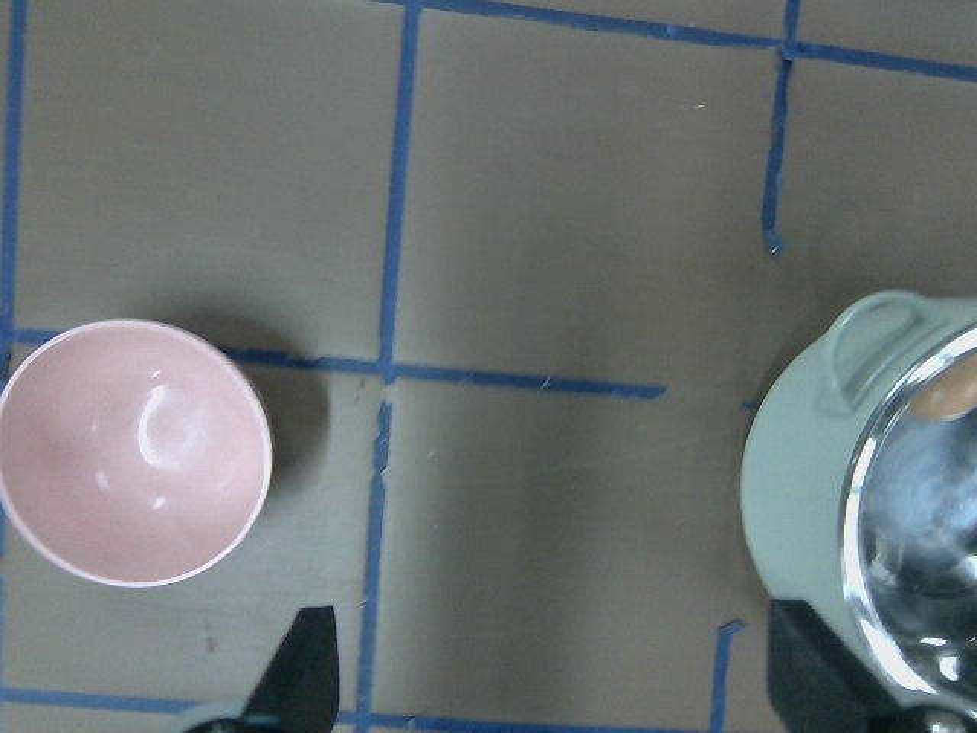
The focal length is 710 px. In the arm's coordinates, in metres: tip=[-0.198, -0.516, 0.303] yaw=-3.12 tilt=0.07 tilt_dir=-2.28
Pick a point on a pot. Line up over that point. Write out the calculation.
Pot: at (860, 461)
Where the gripper would land: (488, 432)
Offset right in the picture ~ 0.179 m
Offset up in the picture ~ 0.000 m
Picture right, in the arm's axes = (cos(yaw), sin(yaw)) = (cos(-3.12), sin(-3.12)) = (-1.000, -0.022)
Picture up, in the arm's axes = (-sin(yaw), cos(yaw)) = (0.022, -1.000)
Move = offset right * picture right + offset up * picture up = 0.179 * (-1.000, -0.022) + 0.000 * (0.022, -1.000) = (-0.179, -0.004) m
Goal = tip + move = (-0.198, -0.516) + (-0.179, -0.004) = (-0.377, -0.520) m
Length of the move = sqrt((-0.179)**2 + (-0.004)**2) = 0.179 m
Lined up already (within 0.02 m)? 0.179 >= 0.02, so no
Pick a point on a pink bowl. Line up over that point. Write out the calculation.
Pink bowl: at (138, 442)
Where the gripper would land: (488, 432)
Offset right in the picture ~ -0.222 m
Offset up in the picture ~ -0.002 m
Picture right, in the arm's axes = (cos(yaw), sin(yaw)) = (cos(-3.12), sin(-3.12)) = (-1.000, -0.022)
Picture up, in the arm's axes = (-sin(yaw), cos(yaw)) = (0.022, -1.000)
Move = offset right * picture right + offset up * picture up = -0.222 * (-1.000, -0.022) + (-0.002) * (0.022, -1.000) = (0.222, 0.007) m
Goal = tip + move = (-0.198, -0.516) + (0.222, 0.007) = (0.024, -0.509) m
Length of the move = sqrt(0.222**2 + 0.007**2) = 0.222 m
Lined up already (within 0.02 m)? 0.222 >= 0.02, so no
